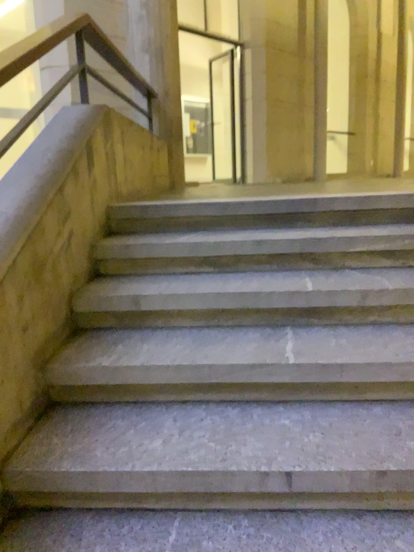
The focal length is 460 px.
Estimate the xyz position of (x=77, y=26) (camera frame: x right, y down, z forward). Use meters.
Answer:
(-0.60, -1.13, 2.14)

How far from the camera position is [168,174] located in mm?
4520

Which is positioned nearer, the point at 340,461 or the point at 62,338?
the point at 340,461

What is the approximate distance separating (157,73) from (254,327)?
3.75m

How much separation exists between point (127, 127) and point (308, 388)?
6.66ft

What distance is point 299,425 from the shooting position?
1.37 metres

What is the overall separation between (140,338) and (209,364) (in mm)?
343

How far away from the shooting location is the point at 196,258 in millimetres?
2062

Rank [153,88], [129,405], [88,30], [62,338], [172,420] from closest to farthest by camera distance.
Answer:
[172,420] < [129,405] < [62,338] < [88,30] < [153,88]

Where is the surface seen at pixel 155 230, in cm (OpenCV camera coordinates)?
(-25, -19, 226)

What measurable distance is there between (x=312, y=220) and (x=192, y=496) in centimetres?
148

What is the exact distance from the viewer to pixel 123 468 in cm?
122

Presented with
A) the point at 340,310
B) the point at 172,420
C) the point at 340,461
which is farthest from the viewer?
the point at 340,310

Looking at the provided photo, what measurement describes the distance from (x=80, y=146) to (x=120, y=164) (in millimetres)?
654

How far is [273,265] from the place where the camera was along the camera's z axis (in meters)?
2.00

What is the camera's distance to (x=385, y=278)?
1.76m

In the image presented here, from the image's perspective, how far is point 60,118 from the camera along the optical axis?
7.57ft

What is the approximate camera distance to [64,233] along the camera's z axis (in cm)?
178

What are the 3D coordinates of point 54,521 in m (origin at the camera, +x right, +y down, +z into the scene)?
(-0.41, 0.67, 1.23)

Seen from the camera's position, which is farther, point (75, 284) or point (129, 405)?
point (75, 284)

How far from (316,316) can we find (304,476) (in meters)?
0.74

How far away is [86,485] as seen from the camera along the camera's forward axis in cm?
124

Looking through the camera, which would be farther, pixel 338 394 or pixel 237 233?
pixel 237 233
